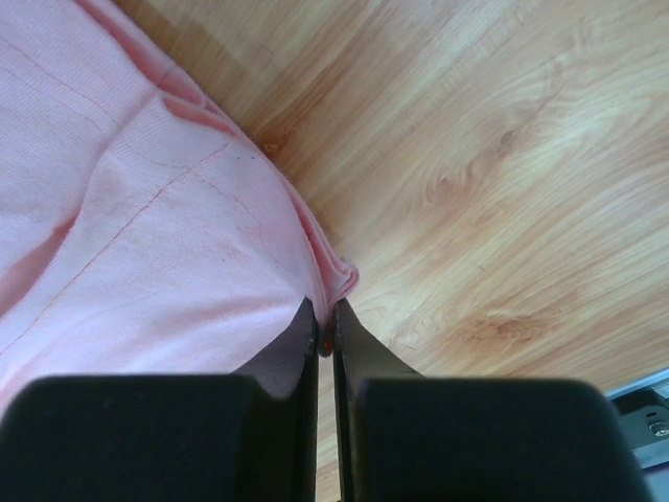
Is point column 56, row 240 less than 30 centimeters away from where the picture was taken? (yes/no)
=> yes
How much distance separates the camera from point column 639, row 357? (Unit: cm) Number only.
=> 22.1
In this picture, how far from the camera is point column 409, row 206? (Unit: cm) Number only.
=> 13.7
Guess how far point column 473, row 283 is from the lens. (Unit: cm) Number only.
=> 16.7
From where this photo was taken, how far away is point column 577, row 286? (Unit: cm) Number only.
=> 17.3
What distance separates point column 570, row 166 from the camera? (Unit: cm) Number only.
=> 12.9
